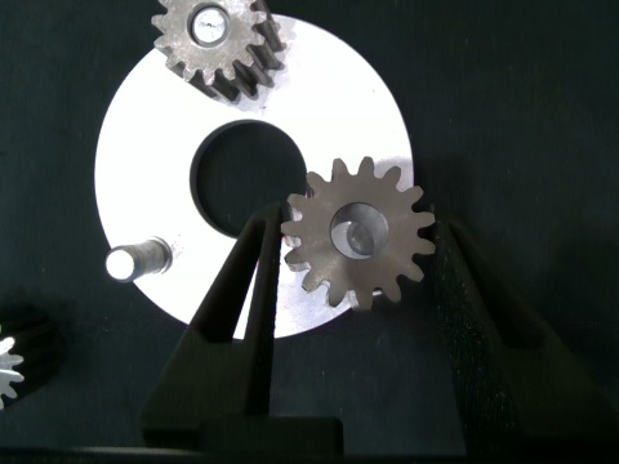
point (493, 239)/point (397, 259) farther from lens:
Point (493, 239)
the white disc at (151, 142) observed depth:
18cm
measured distance point (88, 88) to the white disc at (151, 142):
4cm
straight-line distance point (338, 313) to point (605, 261):
11cm
distance camera to point (338, 313):
18cm
point (185, 139) depth (from camera):
18cm
